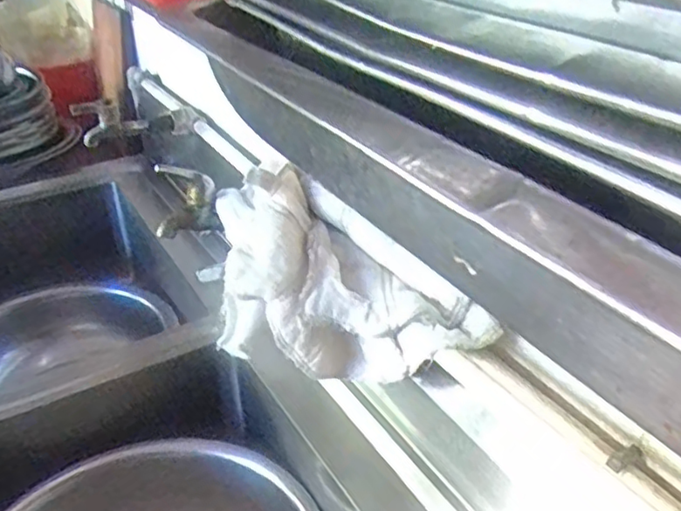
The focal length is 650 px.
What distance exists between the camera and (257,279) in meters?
0.576

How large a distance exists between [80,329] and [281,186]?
24.09 inches

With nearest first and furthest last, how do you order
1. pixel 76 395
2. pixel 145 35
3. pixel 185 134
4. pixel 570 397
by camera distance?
pixel 570 397
pixel 76 395
pixel 185 134
pixel 145 35

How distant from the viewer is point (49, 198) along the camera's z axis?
124.5cm

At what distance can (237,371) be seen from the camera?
0.868 m

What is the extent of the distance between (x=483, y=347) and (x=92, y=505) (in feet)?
1.722

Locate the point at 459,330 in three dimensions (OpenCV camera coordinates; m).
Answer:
(0.099, 0.062, 0.539)

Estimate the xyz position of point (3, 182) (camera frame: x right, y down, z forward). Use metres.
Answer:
(-0.589, -0.128, 1.157)

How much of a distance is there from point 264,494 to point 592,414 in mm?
485

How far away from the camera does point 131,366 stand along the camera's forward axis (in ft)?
2.609

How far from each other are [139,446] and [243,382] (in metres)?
0.152

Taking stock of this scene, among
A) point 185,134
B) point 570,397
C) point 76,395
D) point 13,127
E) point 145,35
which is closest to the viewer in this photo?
point 570,397

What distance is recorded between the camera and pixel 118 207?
4.420 feet

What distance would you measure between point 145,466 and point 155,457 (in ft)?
0.050

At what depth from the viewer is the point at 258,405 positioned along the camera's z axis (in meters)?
0.904

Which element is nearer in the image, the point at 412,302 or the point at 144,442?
the point at 412,302

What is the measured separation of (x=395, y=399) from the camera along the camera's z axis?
626mm

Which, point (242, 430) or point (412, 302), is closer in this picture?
point (412, 302)

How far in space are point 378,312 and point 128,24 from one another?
109.5 centimetres

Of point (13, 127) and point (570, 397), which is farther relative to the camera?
point (13, 127)

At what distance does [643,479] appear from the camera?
1.466ft

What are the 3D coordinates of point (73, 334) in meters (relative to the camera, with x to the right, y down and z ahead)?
(-0.440, 0.131, 1.090)

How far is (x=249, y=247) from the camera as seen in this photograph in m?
0.596
